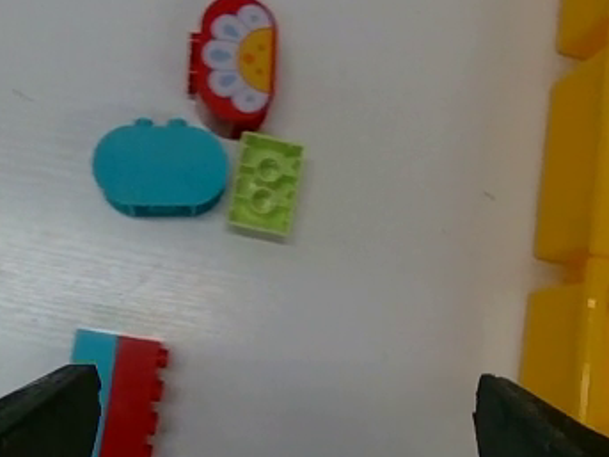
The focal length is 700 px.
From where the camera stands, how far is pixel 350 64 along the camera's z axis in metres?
0.392

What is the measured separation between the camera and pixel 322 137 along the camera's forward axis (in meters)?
0.382

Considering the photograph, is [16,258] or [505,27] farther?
[505,27]

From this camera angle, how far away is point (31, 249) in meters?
0.348

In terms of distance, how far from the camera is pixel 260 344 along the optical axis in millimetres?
359

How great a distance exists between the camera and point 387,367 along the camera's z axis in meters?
0.368

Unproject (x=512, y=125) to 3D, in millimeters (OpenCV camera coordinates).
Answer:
(118, -58, 402)

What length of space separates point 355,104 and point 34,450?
0.302 metres

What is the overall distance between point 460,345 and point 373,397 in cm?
5.6

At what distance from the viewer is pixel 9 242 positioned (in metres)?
0.347

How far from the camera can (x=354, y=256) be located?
0.374m

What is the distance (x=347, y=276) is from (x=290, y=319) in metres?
0.038

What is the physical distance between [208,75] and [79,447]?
0.783 feet

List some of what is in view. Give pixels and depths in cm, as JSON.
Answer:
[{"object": "light green lego", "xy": [268, 184], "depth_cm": 35.7}, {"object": "red-and-teal brick", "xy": [121, 400], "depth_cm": 31.3}, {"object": "teal rounded lego", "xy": [158, 169], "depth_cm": 33.3}]

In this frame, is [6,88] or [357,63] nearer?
[6,88]

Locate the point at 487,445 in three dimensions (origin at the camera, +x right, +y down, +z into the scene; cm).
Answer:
(3.6, 4.3, 13.3)

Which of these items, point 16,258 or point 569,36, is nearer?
point 16,258

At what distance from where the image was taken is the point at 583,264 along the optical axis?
344 millimetres
